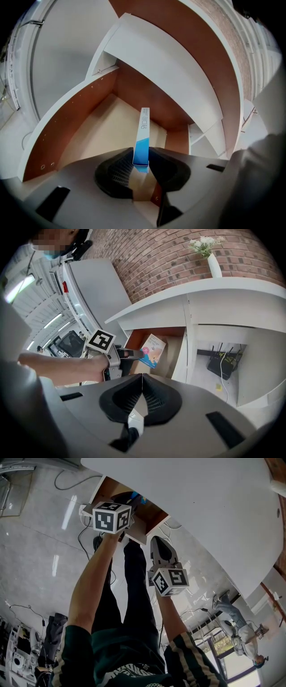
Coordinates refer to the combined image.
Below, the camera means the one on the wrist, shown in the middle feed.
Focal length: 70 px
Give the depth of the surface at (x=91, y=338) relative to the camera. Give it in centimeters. That's 16.2 cm.
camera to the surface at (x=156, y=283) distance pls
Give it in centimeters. The surface at (x=156, y=283) sits about 53.6 cm away.
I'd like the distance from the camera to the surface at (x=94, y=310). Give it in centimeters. Roughly 50.8 cm.
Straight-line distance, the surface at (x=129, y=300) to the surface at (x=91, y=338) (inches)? roughly 31.9 in
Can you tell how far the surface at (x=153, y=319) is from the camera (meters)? It's 0.195 m away.
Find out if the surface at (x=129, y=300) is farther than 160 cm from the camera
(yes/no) No
